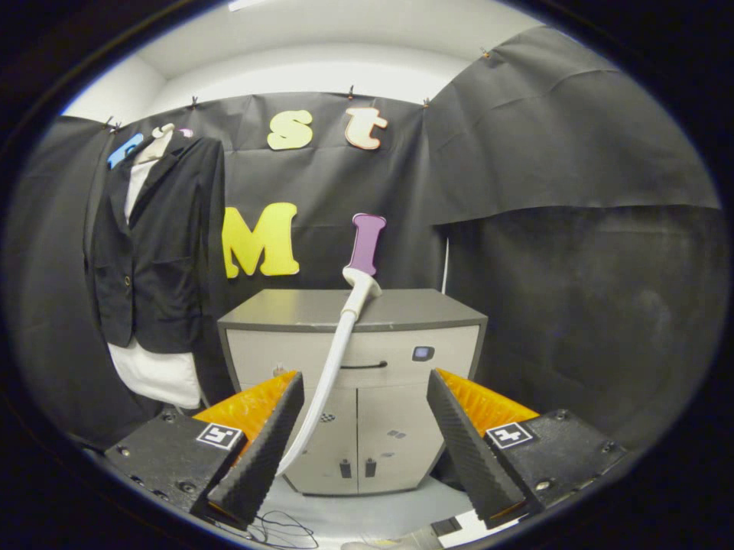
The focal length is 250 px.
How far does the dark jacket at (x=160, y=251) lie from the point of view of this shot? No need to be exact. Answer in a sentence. It's roughly 403 millimetres from the lens.
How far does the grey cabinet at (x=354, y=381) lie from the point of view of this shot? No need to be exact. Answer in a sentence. It's roughly 435 millimetres from the lens.
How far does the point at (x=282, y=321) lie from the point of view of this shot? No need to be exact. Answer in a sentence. It's roughly 422 millimetres from the lens.
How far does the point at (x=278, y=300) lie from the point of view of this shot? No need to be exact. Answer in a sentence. It's roughly 578 millimetres from the lens.
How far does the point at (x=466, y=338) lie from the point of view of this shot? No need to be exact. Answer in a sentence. It's roughly 438 millimetres from the lens.
